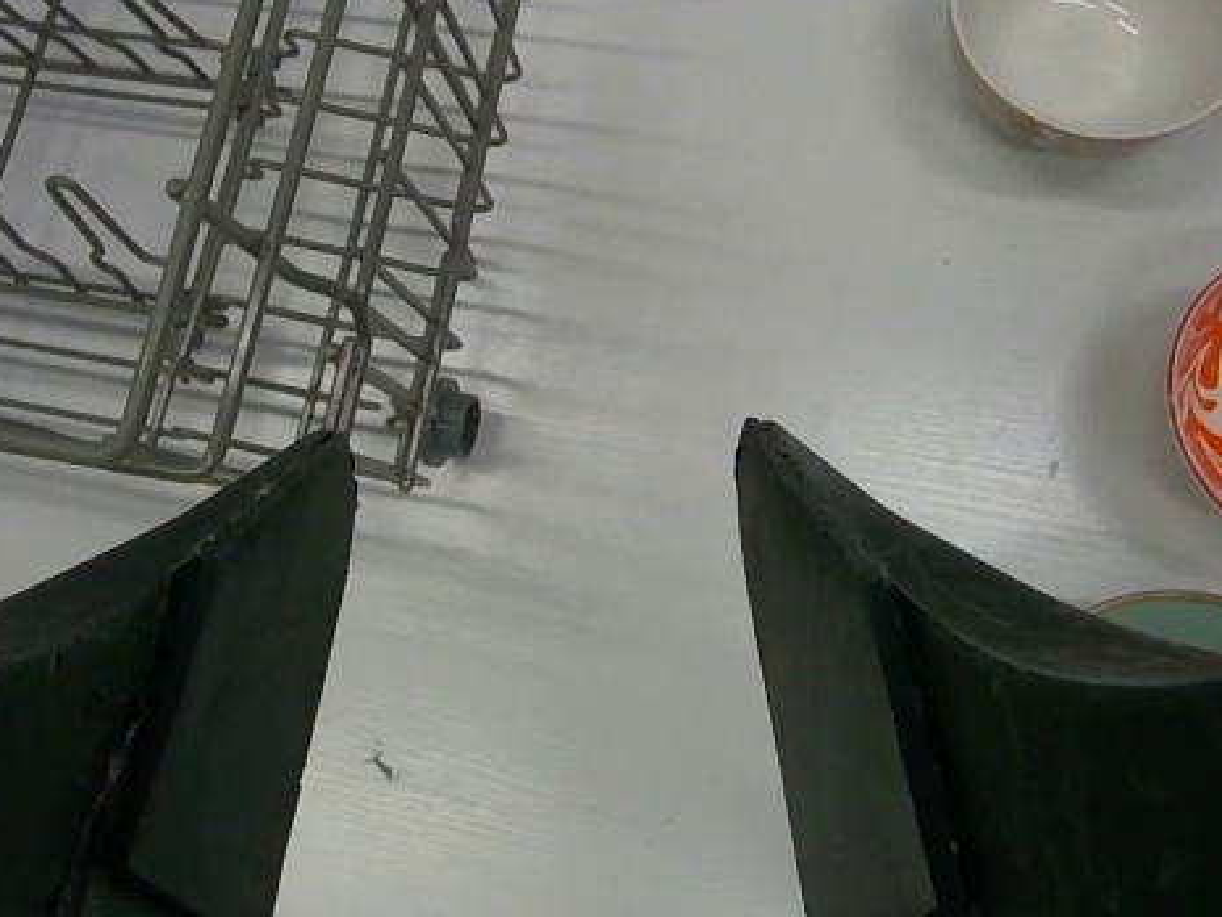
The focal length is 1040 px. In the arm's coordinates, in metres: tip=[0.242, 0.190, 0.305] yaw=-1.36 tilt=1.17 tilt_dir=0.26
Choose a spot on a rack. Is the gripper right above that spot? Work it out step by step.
Rack: at (88, 6)
Spot straight below the gripper: (665, 566)
Gap right in the picture: about -0.261 m
Gap up in the picture: about 0.260 m
Picture right, in the arm's axes = (cos(yaw), sin(yaw)) = (cos(-1.36), sin(-1.36)) = (0.209, -0.978)
Picture up, in the arm's axes = (-sin(yaw), cos(yaw)) = (0.978, 0.209)
Move = gap right * picture right + gap up * picture up = -0.261 * (0.209, -0.978) + 0.260 * (0.978, 0.209) = (0.200, 0.310) m
Goal = tip + move = (0.242, 0.190) + (0.200, 0.310) = (0.442, 0.500) m
Length of the move = sqrt(0.200^2 + 0.310^2) = 0.369 m
Lined up (within 0.02 m)? 0.369 >= 0.02, so no
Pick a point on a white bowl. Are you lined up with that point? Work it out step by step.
White bowl: at (1110, 6)
Spot straight below the gripper: (665, 566)
Gap right in the picture: about 0.194 m
Gap up in the picture: about 0.219 m
Picture right, in the arm's axes = (cos(yaw), sin(yaw)) = (cos(-1.36), sin(-1.36)) = (0.209, -0.978)
Picture up, in the arm's axes = (-sin(yaw), cos(yaw)) = (0.978, 0.209)
Move = gap right * picture right + gap up * picture up = 0.194 * (0.209, -0.978) + 0.219 * (0.978, 0.209) = (0.255, -0.144) m
Goal = tip + move = (0.242, 0.190) + (0.255, -0.144) = (0.497, 0.046) m
Length of the move = sqrt(0.255^2 + (-0.144)^2) = 0.293 m
Lined up (within 0.02 m)? 0.293 >= 0.02, so no
